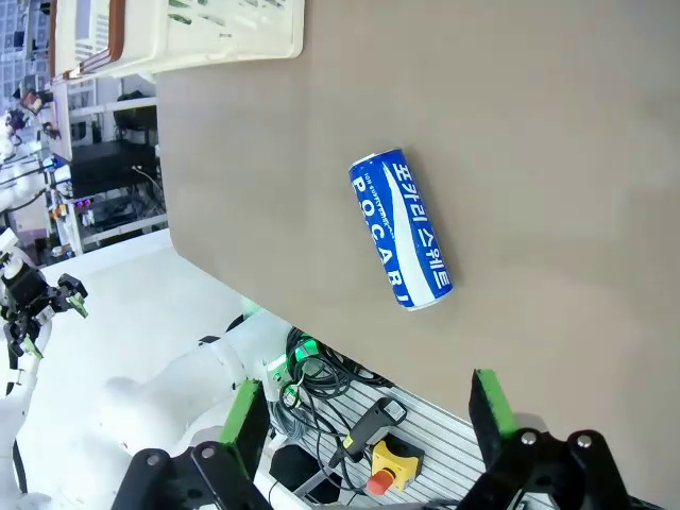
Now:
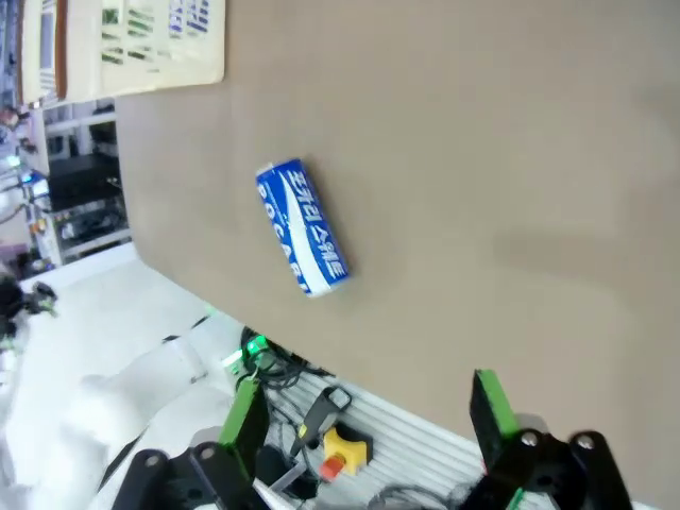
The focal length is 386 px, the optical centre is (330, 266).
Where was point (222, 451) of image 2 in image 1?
on the gripper
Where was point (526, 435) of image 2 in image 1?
on the gripper
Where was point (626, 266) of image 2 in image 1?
out of view
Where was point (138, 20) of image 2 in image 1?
out of view
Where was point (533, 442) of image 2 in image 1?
on the gripper
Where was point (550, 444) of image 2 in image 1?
on the gripper
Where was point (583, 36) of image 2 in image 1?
out of view
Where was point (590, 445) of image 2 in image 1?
on the gripper
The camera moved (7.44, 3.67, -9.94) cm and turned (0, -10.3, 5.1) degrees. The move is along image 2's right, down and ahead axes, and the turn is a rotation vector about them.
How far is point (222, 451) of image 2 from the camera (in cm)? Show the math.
Same point in image 1: it moves with the camera, so can't triangulate
Estimated depth ≈ 9.7 cm
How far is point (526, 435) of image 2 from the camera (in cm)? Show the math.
Same point in image 1: it moves with the camera, so can't triangulate
Estimated depth ≈ 8.4 cm
